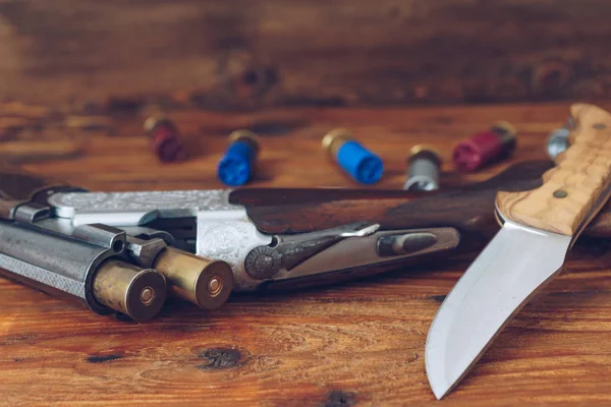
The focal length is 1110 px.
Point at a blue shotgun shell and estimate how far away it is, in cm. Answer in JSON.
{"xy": [353, 157], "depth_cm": 68.1}
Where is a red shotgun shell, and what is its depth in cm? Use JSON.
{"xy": [485, 148], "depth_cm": 69.3}
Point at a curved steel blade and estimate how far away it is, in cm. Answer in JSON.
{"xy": [490, 300], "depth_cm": 49.1}
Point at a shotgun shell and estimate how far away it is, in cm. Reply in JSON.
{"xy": [196, 278], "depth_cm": 49.4}
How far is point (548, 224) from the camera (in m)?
0.51
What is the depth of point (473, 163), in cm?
69.1
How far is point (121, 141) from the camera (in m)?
0.77
